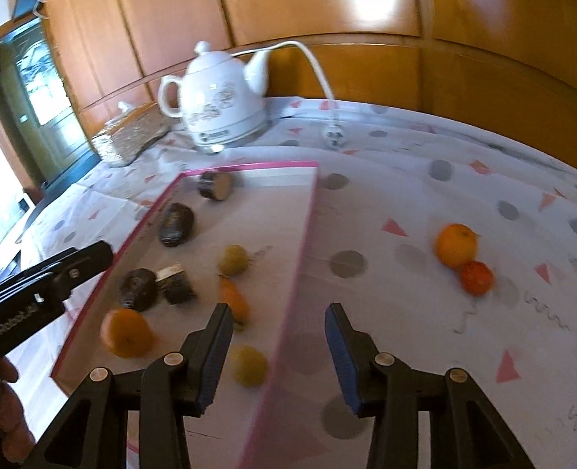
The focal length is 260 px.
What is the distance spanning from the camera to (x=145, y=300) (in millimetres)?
197

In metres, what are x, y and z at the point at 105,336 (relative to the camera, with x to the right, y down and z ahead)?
(-0.142, 0.079, 0.153)

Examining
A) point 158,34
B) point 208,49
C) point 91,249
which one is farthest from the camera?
point 158,34

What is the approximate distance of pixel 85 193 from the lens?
1.479ft

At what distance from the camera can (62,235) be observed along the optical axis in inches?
13.71

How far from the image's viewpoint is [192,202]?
0.309 m

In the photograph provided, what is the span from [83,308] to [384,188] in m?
0.334

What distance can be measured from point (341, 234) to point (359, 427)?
0.164 m

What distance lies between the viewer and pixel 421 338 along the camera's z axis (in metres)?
0.157

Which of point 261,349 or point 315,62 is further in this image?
point 315,62

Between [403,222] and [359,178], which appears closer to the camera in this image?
[403,222]

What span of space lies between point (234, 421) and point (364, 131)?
412 mm

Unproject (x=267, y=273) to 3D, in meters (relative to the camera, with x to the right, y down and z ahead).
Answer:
(-0.018, 0.032, 0.216)

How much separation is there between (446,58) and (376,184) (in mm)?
273

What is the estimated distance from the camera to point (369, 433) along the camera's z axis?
11.8cm

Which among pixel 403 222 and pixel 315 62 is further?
pixel 315 62

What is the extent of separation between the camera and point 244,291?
206 millimetres

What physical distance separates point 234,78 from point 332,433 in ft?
1.477

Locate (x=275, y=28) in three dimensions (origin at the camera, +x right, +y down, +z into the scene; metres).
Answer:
(-0.020, -0.392, 0.380)

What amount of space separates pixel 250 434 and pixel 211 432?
4.6 cm

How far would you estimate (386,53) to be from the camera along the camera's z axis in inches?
13.09

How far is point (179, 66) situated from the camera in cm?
53.9

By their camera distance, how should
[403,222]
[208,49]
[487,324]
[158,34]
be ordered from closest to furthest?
[487,324] → [403,222] → [208,49] → [158,34]
